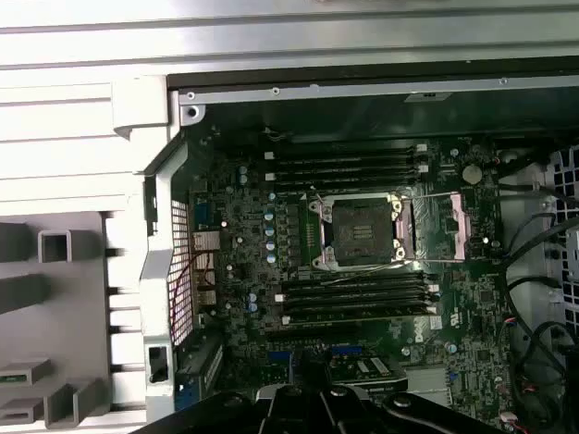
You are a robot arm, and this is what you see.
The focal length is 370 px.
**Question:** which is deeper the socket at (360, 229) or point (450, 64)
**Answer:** The socket at (360, 229).

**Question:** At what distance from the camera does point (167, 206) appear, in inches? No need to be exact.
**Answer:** ~9 inches.

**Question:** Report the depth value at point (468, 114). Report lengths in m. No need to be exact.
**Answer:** ~0.29 metres.

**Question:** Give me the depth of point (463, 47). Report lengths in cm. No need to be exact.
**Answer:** ~39 centimetres.

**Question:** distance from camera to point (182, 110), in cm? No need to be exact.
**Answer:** ~22 centimetres.

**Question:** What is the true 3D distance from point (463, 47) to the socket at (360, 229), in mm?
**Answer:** ~227 millimetres.

